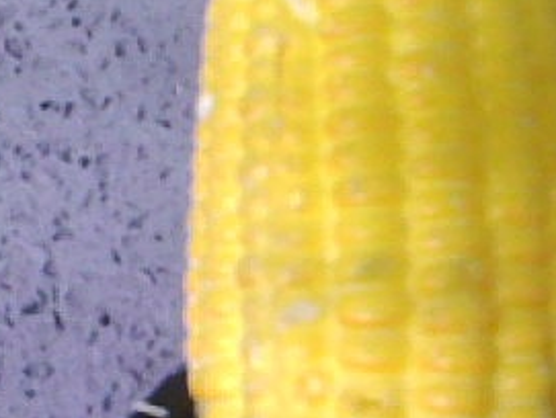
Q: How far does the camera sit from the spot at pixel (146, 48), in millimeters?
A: 155 mm
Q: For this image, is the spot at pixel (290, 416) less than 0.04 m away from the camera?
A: No
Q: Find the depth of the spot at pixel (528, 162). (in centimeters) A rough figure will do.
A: 10 cm
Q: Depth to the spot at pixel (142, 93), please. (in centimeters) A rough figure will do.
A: 15 cm
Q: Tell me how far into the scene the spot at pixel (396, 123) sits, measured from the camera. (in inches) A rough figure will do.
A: 4 in
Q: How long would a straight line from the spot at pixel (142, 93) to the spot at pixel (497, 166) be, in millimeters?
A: 71 mm
